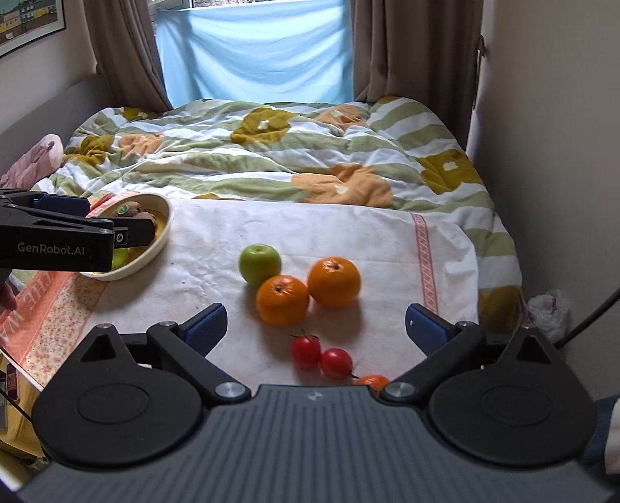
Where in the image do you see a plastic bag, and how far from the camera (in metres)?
(548, 309), 0.560 metres

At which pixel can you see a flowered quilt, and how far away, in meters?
(271, 154), 0.933 meters

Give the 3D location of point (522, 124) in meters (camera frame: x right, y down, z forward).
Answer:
(0.741, -0.402, 0.767)

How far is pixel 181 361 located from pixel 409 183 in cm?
80.1

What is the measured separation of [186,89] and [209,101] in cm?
42.2

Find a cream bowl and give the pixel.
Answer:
(161, 231)

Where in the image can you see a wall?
(550, 115)

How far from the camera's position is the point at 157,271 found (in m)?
0.373

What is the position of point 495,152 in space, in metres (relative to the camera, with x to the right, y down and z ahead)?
(0.764, -0.362, 1.004)

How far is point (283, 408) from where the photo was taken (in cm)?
5.2

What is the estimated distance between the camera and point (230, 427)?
0.045 m

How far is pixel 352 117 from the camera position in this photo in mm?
1151

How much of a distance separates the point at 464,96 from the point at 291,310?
134.7 cm

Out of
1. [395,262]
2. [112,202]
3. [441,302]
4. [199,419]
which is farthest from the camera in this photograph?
[112,202]

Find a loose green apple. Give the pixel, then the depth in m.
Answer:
(258, 264), 0.328 m

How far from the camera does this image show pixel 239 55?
1340 millimetres

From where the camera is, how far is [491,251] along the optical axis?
0.568 metres

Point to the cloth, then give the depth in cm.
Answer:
(217, 240), 41.6 cm

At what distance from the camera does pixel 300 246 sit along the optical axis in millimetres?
403

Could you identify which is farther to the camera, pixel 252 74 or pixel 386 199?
pixel 252 74

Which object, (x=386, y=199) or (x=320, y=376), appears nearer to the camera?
(x=320, y=376)

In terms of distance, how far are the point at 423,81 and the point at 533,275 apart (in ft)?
3.047

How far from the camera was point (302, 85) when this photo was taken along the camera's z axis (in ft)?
4.702
